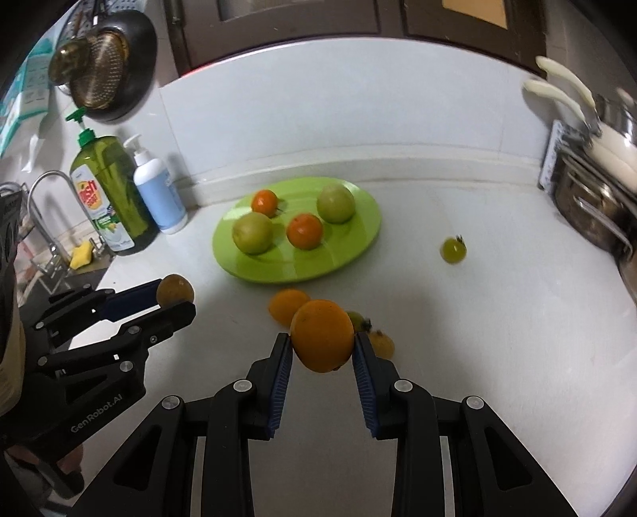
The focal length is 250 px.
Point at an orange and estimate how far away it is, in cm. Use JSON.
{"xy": [321, 329], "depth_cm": 10.7}
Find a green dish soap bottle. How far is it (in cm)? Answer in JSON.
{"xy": [120, 212], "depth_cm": 28.9}
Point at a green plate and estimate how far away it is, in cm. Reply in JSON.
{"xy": [282, 264], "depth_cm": 26.1}
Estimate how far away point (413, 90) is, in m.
0.28
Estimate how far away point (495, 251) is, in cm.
25.1
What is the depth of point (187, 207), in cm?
41.4
